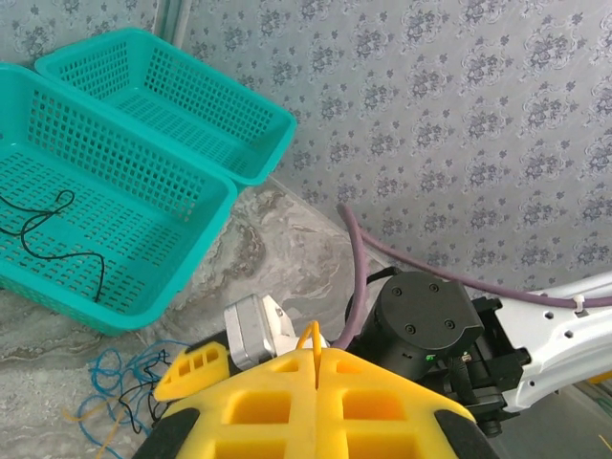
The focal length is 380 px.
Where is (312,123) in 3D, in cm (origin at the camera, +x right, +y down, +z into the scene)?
(0.3, -20.7, 73.3)

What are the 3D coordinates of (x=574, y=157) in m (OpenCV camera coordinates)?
(0.411, -0.114, 0.579)

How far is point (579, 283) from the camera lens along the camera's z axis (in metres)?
0.305

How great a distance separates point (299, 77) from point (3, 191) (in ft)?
1.617

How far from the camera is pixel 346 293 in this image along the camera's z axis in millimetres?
636

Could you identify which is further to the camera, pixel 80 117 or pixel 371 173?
pixel 371 173

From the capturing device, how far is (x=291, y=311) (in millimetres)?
561

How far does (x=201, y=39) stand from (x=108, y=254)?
0.486 m

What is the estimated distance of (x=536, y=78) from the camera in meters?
0.549

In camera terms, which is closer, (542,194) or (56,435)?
(56,435)

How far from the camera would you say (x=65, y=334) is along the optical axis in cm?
40.5

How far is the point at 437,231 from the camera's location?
0.737 m

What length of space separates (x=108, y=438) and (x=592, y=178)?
2.412ft

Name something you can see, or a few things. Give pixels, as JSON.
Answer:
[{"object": "yellow cable", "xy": [316, 335]}]

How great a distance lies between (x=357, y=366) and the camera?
0.261ft

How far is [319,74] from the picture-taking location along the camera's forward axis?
0.678 m

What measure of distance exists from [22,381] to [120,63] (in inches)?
21.52
